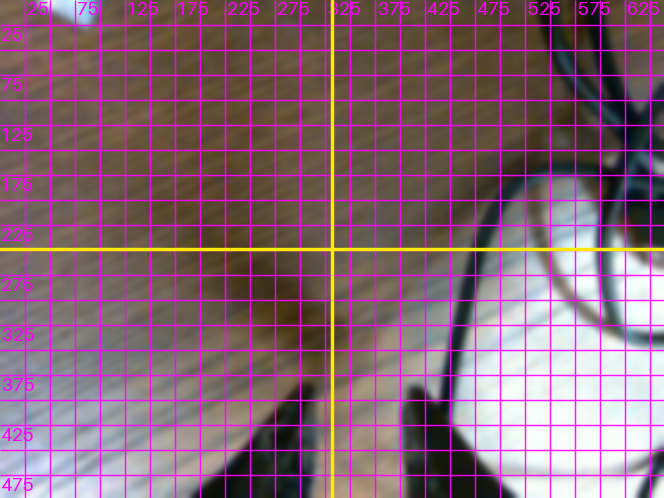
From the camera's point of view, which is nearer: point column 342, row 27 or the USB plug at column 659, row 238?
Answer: I'd say point column 342, row 27.
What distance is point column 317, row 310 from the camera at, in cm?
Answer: The depth is 10.0 cm.
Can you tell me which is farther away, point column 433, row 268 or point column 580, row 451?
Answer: Point column 580, row 451, I'd say.
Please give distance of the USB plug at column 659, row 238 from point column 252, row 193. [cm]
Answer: Estimated: 10.5 cm.
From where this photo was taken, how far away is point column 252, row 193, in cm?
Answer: 9.1 cm, roughly.
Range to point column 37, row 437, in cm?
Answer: About 9.2 cm.
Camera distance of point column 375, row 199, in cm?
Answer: Approximately 9.7 cm.
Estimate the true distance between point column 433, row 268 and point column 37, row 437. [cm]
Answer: Just about 8.8 cm.
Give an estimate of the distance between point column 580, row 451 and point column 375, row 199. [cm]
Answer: I get 10.8 cm.
